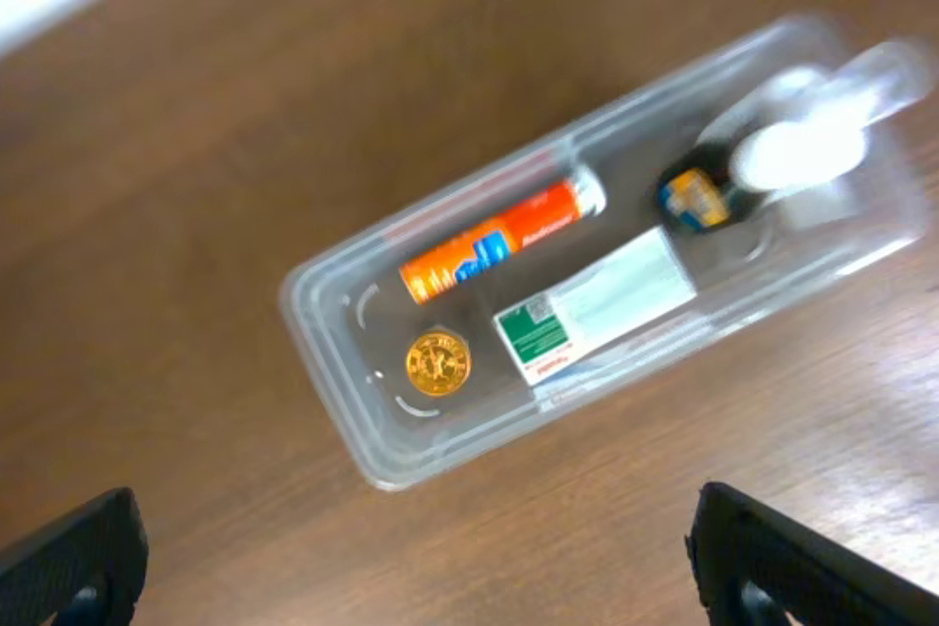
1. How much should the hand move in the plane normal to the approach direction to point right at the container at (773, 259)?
It's 24.0 centimetres right and 6.3 centimetres down in the gripper's frame.
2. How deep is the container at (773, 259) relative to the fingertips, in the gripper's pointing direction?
Estimated 29.4 centimetres.
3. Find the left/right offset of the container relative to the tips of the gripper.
24.0 centimetres right to line up with the container.
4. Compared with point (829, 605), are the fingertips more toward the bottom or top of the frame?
The fingertips are nearer the top of the frame than point (829, 605).
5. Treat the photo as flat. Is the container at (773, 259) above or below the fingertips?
In the photo, the container at (773, 259) is above the fingertips.
